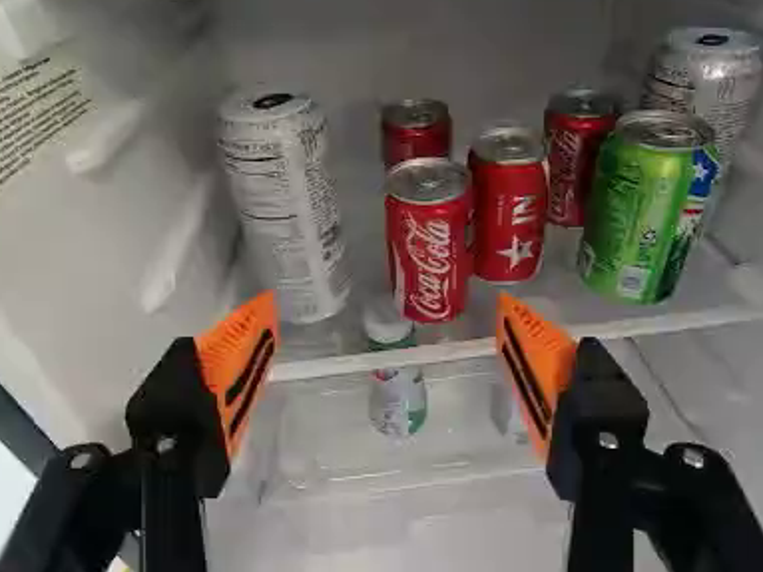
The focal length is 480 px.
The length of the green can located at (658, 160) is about 12.3 cm.
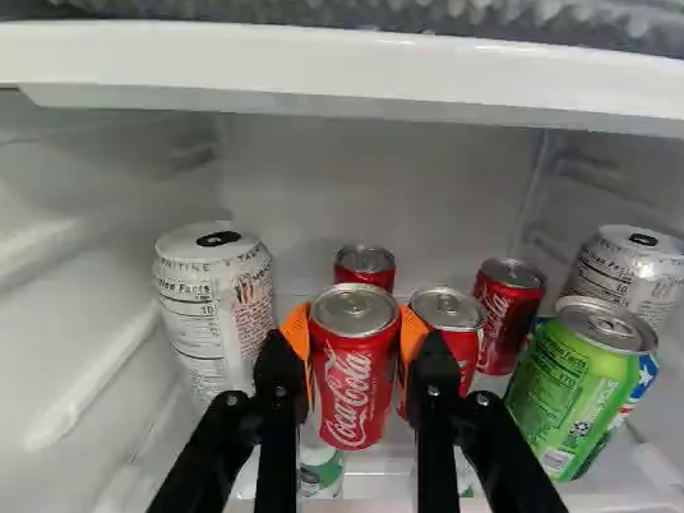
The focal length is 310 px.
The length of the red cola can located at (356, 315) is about 8.7 cm.
